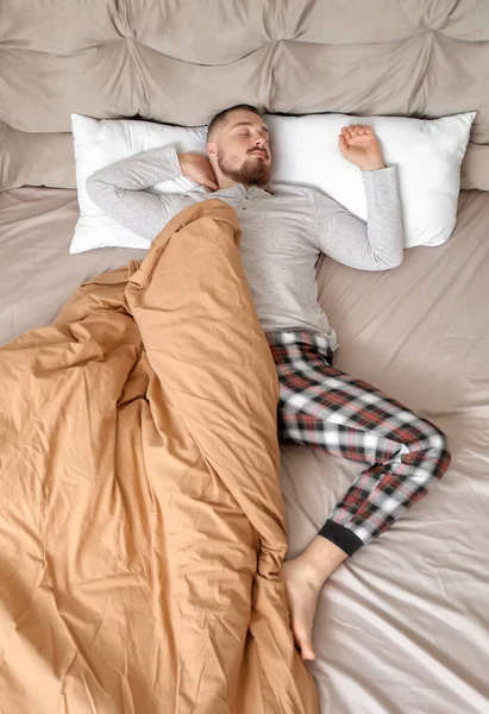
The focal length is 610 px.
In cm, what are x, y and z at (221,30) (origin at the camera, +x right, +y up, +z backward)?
(-6, 85, -158)

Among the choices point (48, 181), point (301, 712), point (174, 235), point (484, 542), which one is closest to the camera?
point (301, 712)

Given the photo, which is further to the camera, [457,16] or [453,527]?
[457,16]

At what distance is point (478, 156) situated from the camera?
1710 mm

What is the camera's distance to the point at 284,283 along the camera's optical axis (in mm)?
1472

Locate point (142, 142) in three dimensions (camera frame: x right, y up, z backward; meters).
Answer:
(-0.28, 0.59, -1.68)

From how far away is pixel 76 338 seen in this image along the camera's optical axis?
1.31m

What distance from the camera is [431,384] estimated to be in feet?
4.52

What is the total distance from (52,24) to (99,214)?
0.50 metres

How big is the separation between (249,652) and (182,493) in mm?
273

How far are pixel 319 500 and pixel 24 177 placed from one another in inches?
52.3

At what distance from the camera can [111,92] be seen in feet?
5.54

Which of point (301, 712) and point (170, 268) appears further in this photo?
point (170, 268)

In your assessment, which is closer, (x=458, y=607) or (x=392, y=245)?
(x=458, y=607)

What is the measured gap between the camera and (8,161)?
1.82m

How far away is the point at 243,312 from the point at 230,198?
0.48 m

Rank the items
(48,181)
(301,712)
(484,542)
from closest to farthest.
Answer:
(301,712) < (484,542) < (48,181)

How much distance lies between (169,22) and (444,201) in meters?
0.86

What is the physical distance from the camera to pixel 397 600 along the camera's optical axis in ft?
3.42

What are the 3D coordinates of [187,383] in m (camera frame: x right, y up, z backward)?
(-0.11, -0.05, -1.15)

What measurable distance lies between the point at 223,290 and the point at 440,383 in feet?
1.77

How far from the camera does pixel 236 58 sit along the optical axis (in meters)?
1.64

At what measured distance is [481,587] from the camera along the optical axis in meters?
1.05
